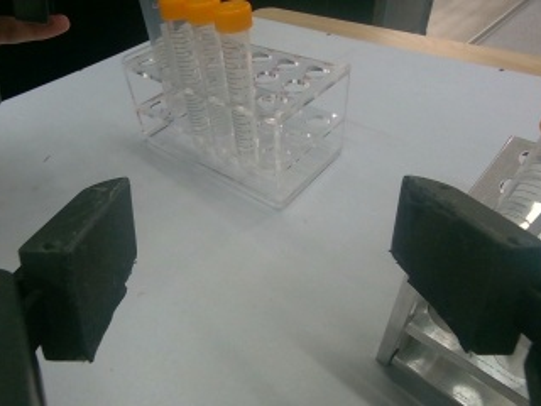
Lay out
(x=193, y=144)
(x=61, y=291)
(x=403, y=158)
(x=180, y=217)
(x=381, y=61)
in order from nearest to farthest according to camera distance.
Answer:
(x=61, y=291)
(x=180, y=217)
(x=403, y=158)
(x=193, y=144)
(x=381, y=61)

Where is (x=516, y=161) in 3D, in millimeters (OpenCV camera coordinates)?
(107, -18, 170)

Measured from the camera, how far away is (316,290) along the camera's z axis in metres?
0.210

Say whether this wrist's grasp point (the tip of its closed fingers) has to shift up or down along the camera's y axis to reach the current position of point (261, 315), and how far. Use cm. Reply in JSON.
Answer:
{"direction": "down", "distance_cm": 5.4}

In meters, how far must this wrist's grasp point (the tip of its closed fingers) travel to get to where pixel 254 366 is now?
0.100

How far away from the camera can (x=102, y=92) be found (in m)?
0.395

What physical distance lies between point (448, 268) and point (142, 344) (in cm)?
16.0

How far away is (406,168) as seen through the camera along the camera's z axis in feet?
0.926

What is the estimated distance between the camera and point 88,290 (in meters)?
0.071

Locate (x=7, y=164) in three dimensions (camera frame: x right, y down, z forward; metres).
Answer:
(-0.233, -0.034, 0.304)

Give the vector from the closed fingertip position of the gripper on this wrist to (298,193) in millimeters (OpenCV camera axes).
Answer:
(21, -13, 153)

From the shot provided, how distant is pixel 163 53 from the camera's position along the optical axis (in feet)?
0.824

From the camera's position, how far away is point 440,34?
7.185 ft

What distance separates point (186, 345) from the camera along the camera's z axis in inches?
7.39

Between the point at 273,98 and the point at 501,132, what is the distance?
0.199 meters

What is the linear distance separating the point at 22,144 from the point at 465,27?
2563mm

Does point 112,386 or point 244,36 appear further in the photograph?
point 244,36

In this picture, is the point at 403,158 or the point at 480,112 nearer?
the point at 403,158

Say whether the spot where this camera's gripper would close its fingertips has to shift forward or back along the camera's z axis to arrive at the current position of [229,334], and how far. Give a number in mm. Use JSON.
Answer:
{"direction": "forward", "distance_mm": 79}

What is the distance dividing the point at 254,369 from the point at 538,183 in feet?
0.455

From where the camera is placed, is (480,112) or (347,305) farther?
(480,112)

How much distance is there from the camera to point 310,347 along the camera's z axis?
0.187 meters

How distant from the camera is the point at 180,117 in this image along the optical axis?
0.275m

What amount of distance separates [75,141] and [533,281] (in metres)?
0.350

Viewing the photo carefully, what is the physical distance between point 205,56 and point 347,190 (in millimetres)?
132

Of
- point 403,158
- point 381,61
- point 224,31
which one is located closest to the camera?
point 224,31

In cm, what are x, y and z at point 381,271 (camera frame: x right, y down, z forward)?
(6.3, 4.0, 21.8)
